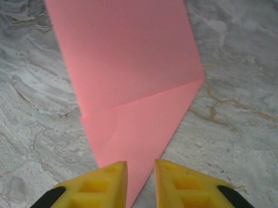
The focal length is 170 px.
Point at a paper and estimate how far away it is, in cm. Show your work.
Position in the image: (130, 73)
Endpoints: (79, 106), (202, 69)
Span in the image = √((202 - 79)² + (106 - 69)²) = 128 px
Real span ≈ 10.9 cm
Distance = focal length × real span / span in the image = 170 × 10.9 / 128 = 14.5 cm
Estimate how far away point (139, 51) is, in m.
0.133
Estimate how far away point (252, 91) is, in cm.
10.8
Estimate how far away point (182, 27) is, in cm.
12.1
